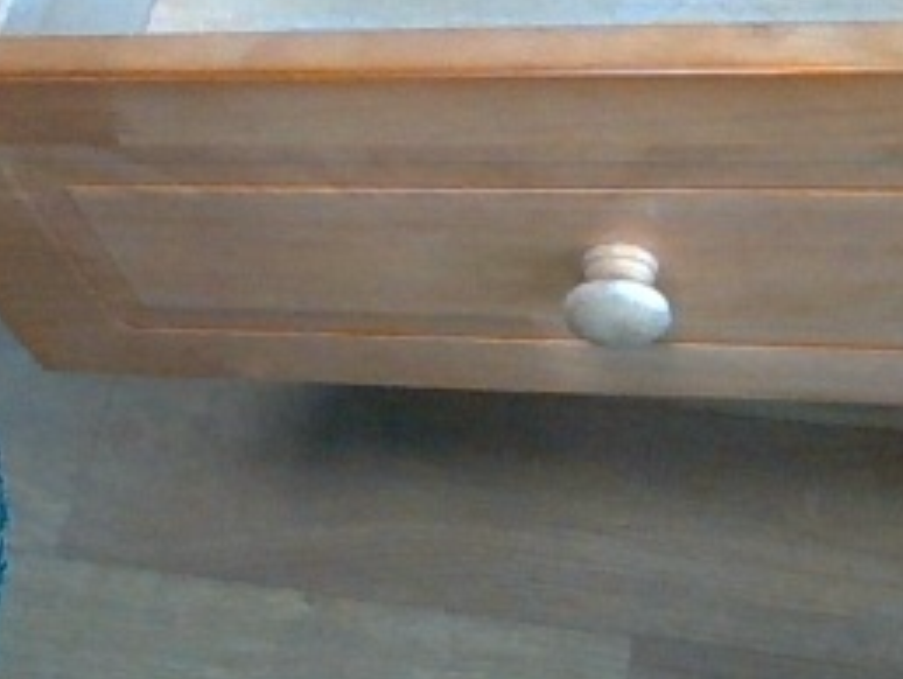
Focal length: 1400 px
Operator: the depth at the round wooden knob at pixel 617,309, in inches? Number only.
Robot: 13.0
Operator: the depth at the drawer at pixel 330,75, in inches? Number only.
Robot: 11.6
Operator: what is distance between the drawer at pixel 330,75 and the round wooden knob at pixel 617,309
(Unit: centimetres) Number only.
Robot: 9.2
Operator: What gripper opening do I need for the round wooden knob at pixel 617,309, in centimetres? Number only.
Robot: 2.2
